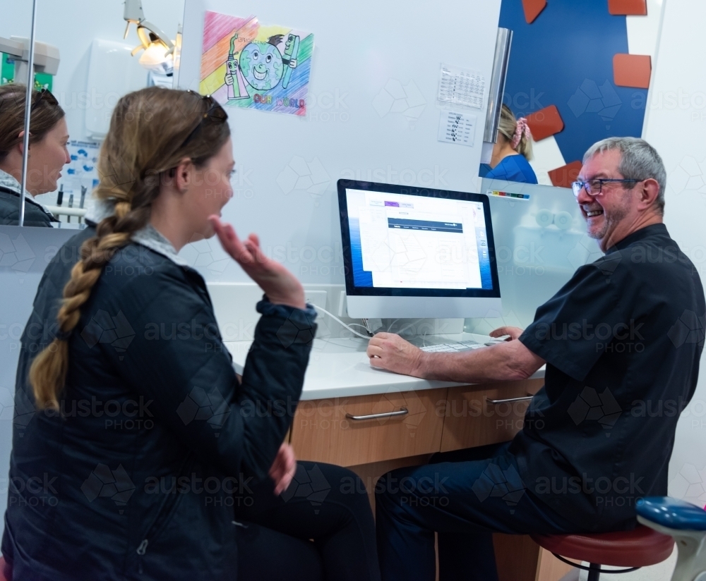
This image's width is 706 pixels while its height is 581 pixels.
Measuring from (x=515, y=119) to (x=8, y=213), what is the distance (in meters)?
2.20

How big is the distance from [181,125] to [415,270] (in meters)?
1.05

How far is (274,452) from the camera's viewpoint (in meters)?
1.03

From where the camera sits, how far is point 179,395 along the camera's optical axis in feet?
3.03

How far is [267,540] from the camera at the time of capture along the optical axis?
1.25m

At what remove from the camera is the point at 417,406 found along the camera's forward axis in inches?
65.9

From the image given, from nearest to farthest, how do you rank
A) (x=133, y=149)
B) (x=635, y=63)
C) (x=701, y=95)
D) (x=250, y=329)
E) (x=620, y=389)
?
(x=133, y=149) < (x=620, y=389) < (x=250, y=329) < (x=701, y=95) < (x=635, y=63)

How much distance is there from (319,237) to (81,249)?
1.14 m

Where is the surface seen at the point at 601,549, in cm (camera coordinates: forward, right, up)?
(150, 57, -60)

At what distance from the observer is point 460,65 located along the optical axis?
2.30 m

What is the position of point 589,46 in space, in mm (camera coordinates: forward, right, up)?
(3174, 1154, 1189)

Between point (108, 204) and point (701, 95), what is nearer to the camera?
point (108, 204)

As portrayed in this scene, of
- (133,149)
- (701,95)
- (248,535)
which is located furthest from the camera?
(701,95)

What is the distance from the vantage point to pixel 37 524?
987 millimetres

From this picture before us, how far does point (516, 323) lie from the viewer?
2359 mm

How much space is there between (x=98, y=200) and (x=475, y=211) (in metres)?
1.35

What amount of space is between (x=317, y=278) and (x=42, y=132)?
0.89 meters

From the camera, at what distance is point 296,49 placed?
6.41 ft

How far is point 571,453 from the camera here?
1.56 m

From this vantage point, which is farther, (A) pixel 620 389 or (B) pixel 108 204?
(A) pixel 620 389

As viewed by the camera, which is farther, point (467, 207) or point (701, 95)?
point (701, 95)

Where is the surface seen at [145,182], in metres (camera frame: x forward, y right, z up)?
(1.04, -0.33, 0.17)

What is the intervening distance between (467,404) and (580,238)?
913 millimetres
